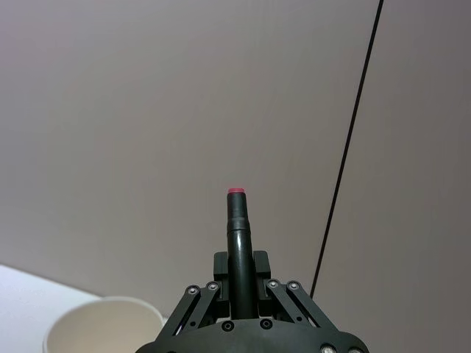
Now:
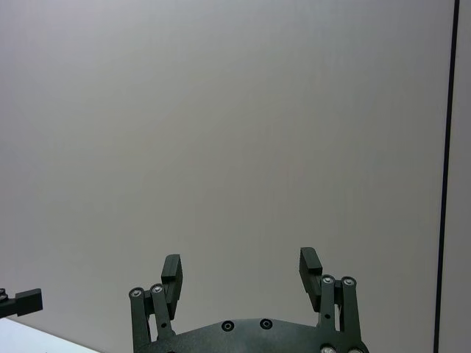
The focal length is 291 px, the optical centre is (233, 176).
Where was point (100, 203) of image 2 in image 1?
[26, 126]
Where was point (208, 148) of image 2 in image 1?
[145, 83]
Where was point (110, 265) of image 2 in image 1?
[36, 190]
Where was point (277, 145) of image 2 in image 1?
[211, 90]
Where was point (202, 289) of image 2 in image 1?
[129, 218]
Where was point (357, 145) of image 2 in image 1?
[281, 99]
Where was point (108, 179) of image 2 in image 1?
[36, 102]
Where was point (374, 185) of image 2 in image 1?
[291, 137]
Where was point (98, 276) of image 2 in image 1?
[24, 200]
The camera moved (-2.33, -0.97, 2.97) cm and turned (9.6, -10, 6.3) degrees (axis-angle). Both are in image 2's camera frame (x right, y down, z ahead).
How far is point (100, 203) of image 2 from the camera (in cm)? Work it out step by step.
In image 1: (26, 126)
Lens distortion: small
Corrected for the turn = (26, 126) rotated by (-9.6, 10, -6.3) degrees = (95, 196)
Shift in y = 196 − 203 = -7 px, too small to triangulate
Depth by eye ≈ 45.6 cm
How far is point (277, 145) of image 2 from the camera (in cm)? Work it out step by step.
In image 1: (211, 90)
Lens distortion: small
Corrected for the turn = (211, 90) rotated by (-9.6, 10, -6.3) degrees = (255, 141)
Shift in x = 255 − 277 = -22 px
Pixels from centre = 255 − 233 = 22 px
Depth = (focal length × move right − pixels from centre × move ahead) ÷ shift = (291 × (-2.33) − 22 × 2.97) ÷ (-22) = (-678.03 − 65.34) ÷ (-22) = -743.37 ÷ (-22) = 33.8 cm
